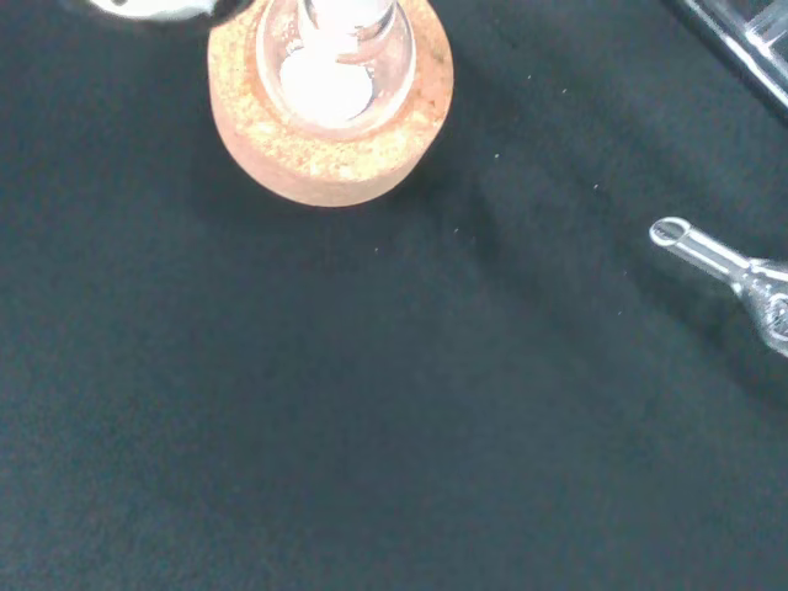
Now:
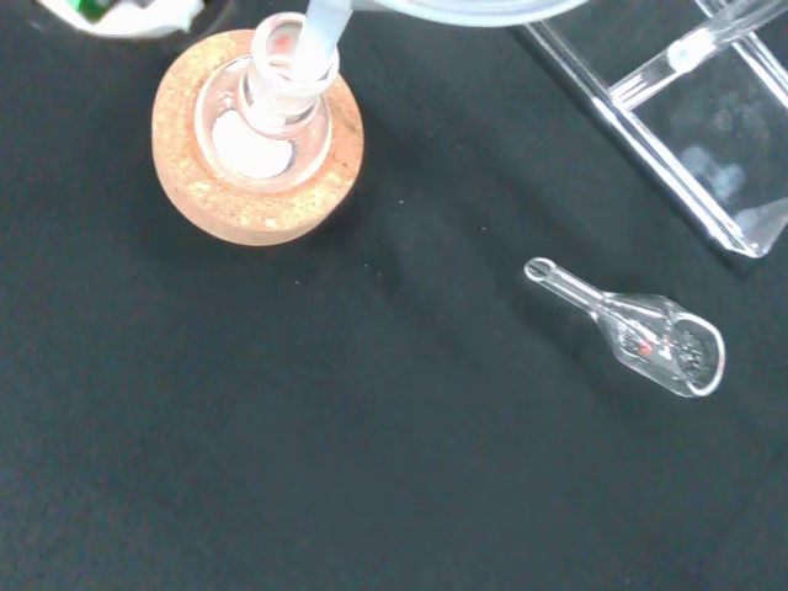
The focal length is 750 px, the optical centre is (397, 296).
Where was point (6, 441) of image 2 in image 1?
[39, 434]
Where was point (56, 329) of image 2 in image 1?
[97, 302]
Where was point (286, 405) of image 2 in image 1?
[365, 395]
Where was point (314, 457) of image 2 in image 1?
[400, 457]
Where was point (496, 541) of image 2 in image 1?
[624, 564]
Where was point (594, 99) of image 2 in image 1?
[723, 35]
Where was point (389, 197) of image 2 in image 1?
[483, 150]
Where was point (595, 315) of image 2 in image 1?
[738, 288]
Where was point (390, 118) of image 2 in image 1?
[482, 58]
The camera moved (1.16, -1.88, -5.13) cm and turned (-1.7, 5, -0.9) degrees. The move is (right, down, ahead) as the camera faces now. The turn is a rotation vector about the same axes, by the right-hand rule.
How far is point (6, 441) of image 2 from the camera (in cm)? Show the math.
In image 1: (39, 434)
Lens distortion: small
Corrected for the turn = (39, 434) rotated by (1.7, -5, 0.9) degrees = (-45, 411)
Shift in x = -45 - 6 = -51 px
Pixels from centre = -45 - 397 = -442 px
Depth = (focal length * move right - pixels from centre * move ahead) / shift = (750 * 1.16 - (-442) * (-5.13)) / (-51) = (870 - 2267.46) / (-51) = -1397.46 / (-51) = 27.4 cm
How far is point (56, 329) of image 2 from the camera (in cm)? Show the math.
In image 1: (97, 302)
Lens distortion: small
Corrected for the turn = (97, 302) rotated by (1.7, -5, 0.9) degrees = (18, 274)
Shift in y = 274 - 329 = -55 px
Pixels from centre = 274 - 296 = -22 px
Depth = (focal length * move down - pixels from centre * move ahead) / shift = (750 * (-1.88) - (-22) * (-5.13)) / (-55) = (-1410 - 112.86) / (-55) = -1522.86 / (-55) = 27.7 cm
